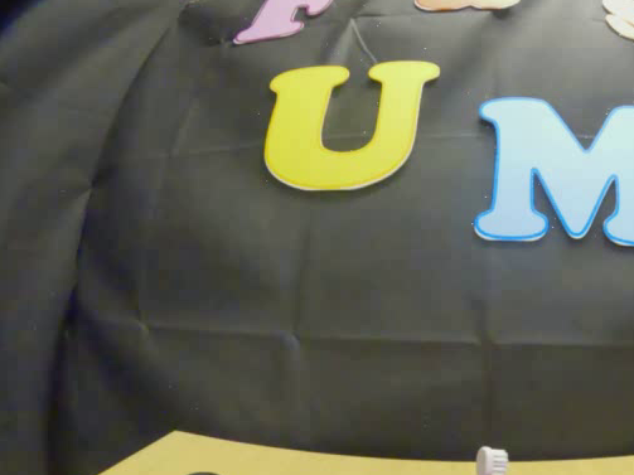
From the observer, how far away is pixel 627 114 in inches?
25.45

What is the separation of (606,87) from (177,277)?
1018mm

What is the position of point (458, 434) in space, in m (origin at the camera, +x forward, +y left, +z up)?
(0.582, -0.228, -0.382)

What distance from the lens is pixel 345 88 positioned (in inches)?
33.35

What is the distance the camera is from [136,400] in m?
0.762

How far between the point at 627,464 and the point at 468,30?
1067mm

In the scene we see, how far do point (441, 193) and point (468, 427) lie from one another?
48.6cm

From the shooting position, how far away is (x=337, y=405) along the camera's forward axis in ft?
2.144

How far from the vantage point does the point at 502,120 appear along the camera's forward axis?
2.375 feet

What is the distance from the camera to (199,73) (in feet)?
3.246

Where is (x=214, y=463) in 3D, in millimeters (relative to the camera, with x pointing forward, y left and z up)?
(494, 178, -344)

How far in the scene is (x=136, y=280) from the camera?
832 millimetres

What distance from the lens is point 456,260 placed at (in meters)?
0.674

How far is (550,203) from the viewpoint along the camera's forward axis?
0.658 metres

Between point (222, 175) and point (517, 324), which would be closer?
point (517, 324)

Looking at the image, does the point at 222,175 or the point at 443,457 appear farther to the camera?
the point at 222,175

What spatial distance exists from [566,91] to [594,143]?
6.37 inches

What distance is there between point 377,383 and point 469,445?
0.683ft

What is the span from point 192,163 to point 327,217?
37.0 centimetres

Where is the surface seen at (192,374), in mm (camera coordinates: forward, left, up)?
(741, 265, -282)

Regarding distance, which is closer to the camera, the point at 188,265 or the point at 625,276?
the point at 625,276
